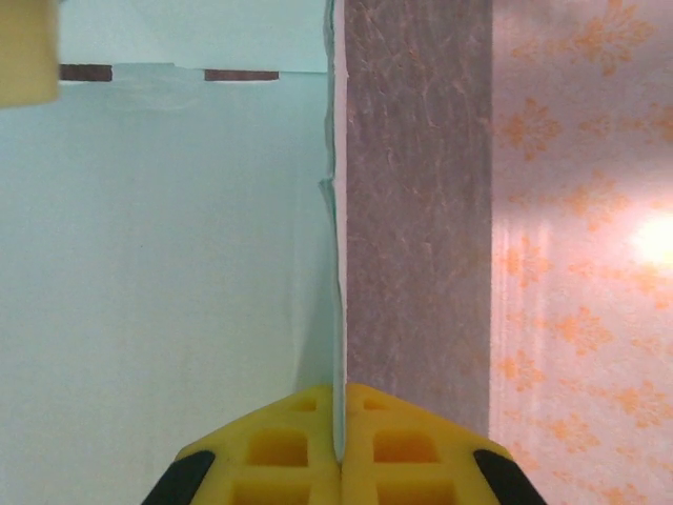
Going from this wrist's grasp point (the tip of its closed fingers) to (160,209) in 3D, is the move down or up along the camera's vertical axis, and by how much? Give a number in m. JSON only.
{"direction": "up", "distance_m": 0.049}

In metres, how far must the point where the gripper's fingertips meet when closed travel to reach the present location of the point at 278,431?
0.03

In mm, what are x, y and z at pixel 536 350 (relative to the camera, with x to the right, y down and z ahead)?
(230, 119, 479)

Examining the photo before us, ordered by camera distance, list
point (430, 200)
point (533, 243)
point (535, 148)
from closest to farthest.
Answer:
point (430, 200) → point (535, 148) → point (533, 243)

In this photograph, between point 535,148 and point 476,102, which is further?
point 535,148

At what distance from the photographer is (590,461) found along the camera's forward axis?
1.595 feet

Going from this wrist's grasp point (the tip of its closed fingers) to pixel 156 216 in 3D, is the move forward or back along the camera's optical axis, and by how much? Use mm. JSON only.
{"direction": "forward", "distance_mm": 46}

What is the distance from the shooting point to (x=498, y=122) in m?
0.42

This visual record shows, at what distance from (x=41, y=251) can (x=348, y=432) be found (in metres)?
0.11

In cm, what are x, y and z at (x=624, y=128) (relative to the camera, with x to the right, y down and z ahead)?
(24.9, -10.6, 35.8)

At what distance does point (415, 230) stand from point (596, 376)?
30.0cm

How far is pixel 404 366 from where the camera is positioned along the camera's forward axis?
331 mm

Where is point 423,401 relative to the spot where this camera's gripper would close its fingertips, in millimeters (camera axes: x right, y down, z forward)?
(74, 102, 277)

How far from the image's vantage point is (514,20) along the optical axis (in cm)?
37.9

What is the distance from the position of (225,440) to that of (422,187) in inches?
10.83

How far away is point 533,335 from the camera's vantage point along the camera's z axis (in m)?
0.47

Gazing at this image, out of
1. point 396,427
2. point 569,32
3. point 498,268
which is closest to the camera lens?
point 396,427

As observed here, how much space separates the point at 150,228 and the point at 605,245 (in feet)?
1.36

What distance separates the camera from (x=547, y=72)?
0.38 m

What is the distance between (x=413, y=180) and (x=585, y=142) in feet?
0.64

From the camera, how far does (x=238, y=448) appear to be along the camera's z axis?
65 millimetres

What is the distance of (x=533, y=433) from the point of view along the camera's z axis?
1.708 feet

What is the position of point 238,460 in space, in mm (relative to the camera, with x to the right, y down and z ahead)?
(-16, 32, 62)

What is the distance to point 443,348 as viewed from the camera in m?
0.39

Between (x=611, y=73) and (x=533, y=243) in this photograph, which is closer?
(x=611, y=73)

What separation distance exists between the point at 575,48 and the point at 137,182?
0.39m

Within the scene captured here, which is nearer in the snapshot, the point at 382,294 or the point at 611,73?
the point at 382,294
